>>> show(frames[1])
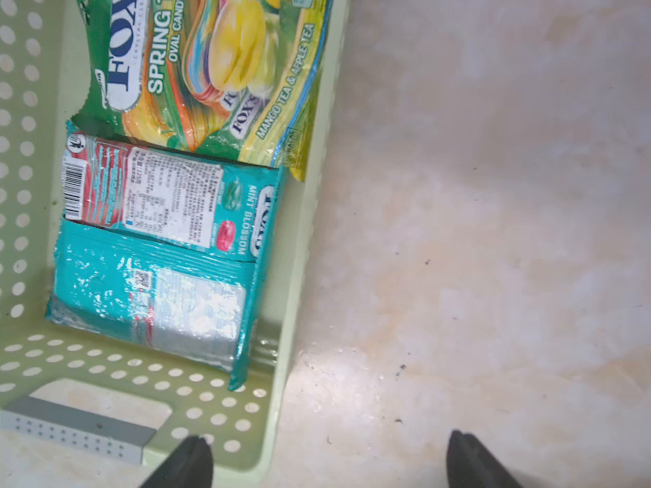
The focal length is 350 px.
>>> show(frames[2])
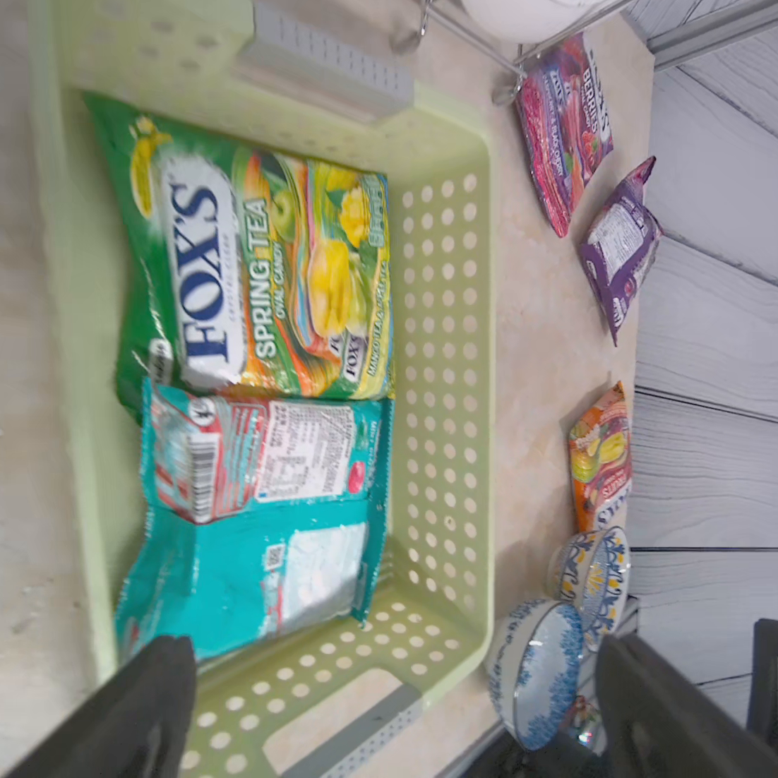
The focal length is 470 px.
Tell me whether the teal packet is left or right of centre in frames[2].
Left.
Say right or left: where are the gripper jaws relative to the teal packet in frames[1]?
Right.
